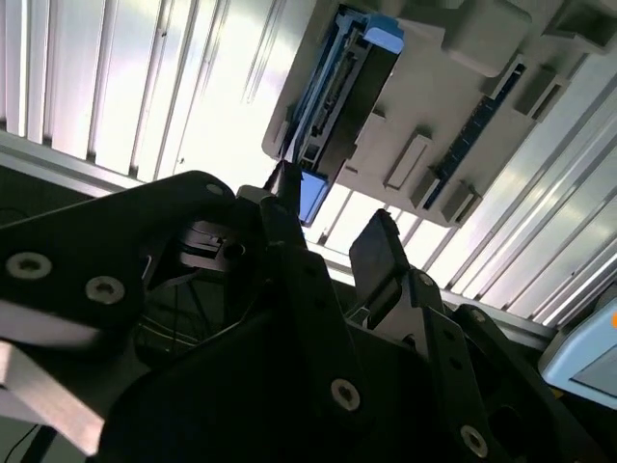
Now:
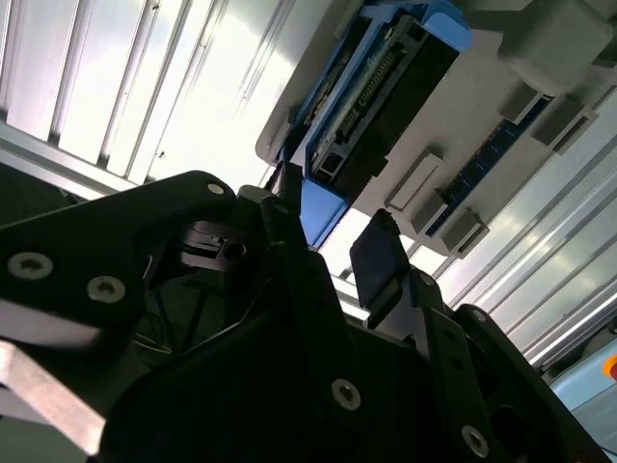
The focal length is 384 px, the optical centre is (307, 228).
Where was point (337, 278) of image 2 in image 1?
hidden
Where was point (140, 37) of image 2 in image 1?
[153, 62]
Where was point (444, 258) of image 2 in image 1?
[447, 230]
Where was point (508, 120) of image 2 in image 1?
[487, 96]
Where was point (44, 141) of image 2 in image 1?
[83, 159]
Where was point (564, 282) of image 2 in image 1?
[567, 242]
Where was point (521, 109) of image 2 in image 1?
[495, 85]
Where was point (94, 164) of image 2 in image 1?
[126, 175]
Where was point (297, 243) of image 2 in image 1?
on the gripper
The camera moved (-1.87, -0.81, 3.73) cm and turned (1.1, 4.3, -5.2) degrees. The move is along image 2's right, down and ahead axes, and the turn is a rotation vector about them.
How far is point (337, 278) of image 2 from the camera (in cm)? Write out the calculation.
In image 1: hidden, so can't triangulate
Depth by eye ≈ 38.1 cm
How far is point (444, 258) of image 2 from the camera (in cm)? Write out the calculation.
In image 1: (447, 230)
Lens distortion: small
Corrected for the turn = (447, 230) rotated by (-1.1, -4.3, 5.2) degrees = (414, 248)
Shift in x = 414 - 444 = -30 px
Pixels from centre = 414 - 307 = 107 px
Depth = (focal length * move right - pixels from centre * move ahead) / shift = (384 * (-1.87) - 107 * 3.73) / (-30) = (-718.08 - 399.11) / (-30) = -1117.19 / (-30) = 37.2 cm
